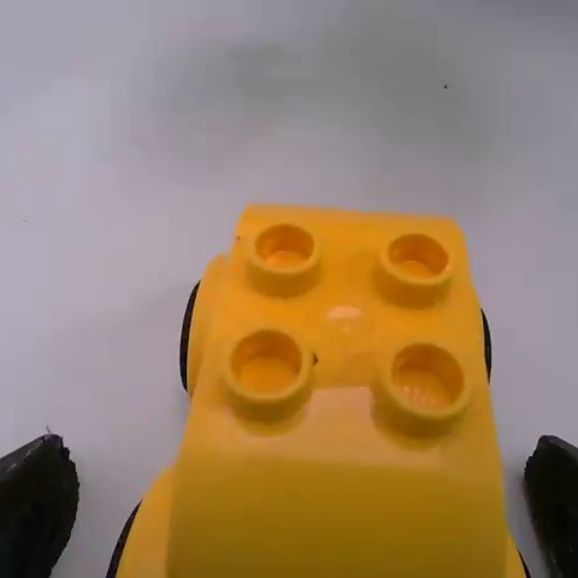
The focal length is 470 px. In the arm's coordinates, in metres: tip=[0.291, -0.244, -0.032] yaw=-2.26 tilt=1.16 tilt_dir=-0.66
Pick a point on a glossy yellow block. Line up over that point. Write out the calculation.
Glossy yellow block: pixel (340, 454)
Where the gripper would land: (295, 464)
Gap right in the picture ≈ 0.006 m
Gap up in the picture ≈ -0.014 m (as if seen from straight overhead; perspective puts the point's pixel above the landing spot)
Picture right, in the arm's axes = (cos(yaw), sin(yaw)) = (cos(-2.26), sin(-2.26)) = (-0.636, -0.772)
Picture up, in the arm's axes = (-sin(yaw), cos(yaw)) = (0.772, -0.636)
Move = gap right × picture right + gap up × picture up = 0.006 × (-0.636, -0.772) + (-0.014) × (0.772, -0.636) = (-0.015, 0.004) m
New position = tip + move = (0.291, -0.244) + (-0.015, 0.004) = (0.276, -0.240) m
Distance to move = √((-0.015)² + 0.004²) = 0.016 m
Already lined up (within 0.02 m)? 0.016 < 0.02, so yes
